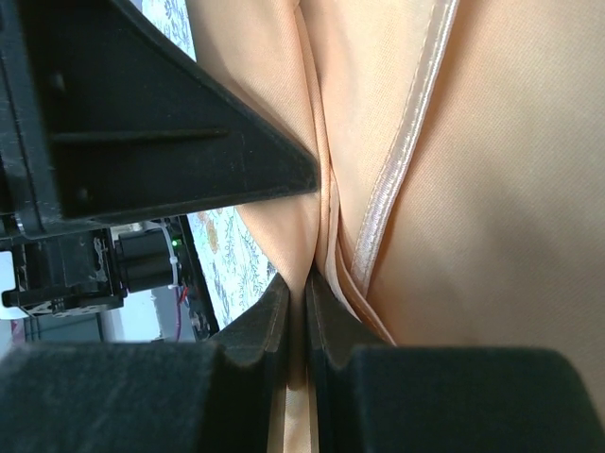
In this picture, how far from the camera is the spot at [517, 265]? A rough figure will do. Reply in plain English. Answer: The depth is 8 cm.
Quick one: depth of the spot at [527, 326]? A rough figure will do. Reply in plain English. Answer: 8 cm or so.
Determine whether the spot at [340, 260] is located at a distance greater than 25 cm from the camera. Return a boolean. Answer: False
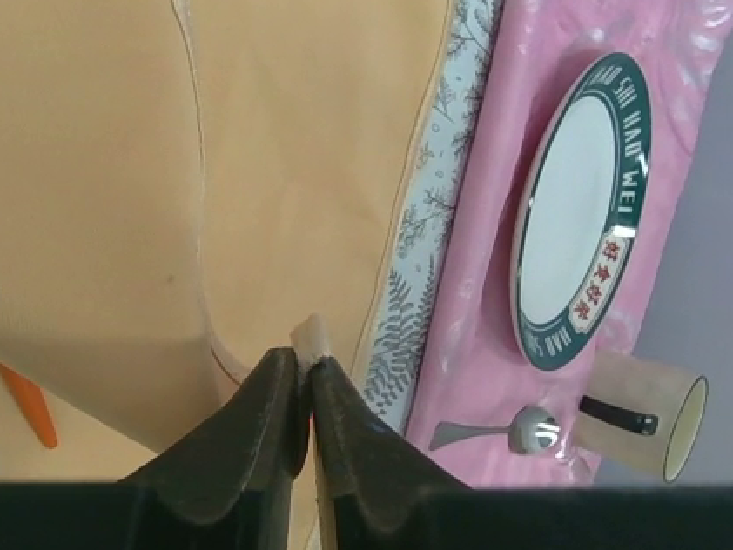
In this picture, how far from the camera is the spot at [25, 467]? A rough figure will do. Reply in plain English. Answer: The depth is 19 cm.
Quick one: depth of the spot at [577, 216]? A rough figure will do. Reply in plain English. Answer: 47 cm or so.
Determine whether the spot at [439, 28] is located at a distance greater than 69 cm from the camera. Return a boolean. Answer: False
